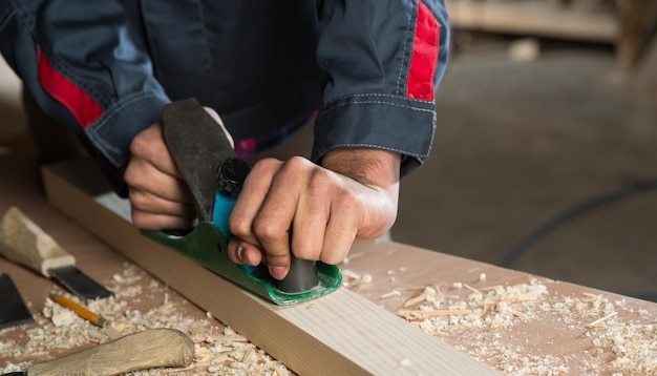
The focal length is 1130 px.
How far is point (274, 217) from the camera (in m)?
0.893
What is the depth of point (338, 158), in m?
0.997
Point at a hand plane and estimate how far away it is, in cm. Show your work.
Pixel: (218, 204)
Edge pixels: (164, 107), (288, 303)
Apparent span = √((288 − 164)² + (303 − 107)²) = 232 px
Real span ≈ 20.1 cm
Distance = focal length × real span / apparent span = 1130 × 20.1 / 232 = 97.9 cm
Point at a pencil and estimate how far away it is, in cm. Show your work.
Pixel: (80, 310)
Edge pixels: (50, 295), (105, 325)
Apparent span = √((105 − 50)² + (325 − 295)²) = 63 px
Real span ≈ 5.5 cm
Distance = focal length × real span / apparent span = 1130 × 5.5 / 63 = 98.7 cm
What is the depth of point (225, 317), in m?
0.973
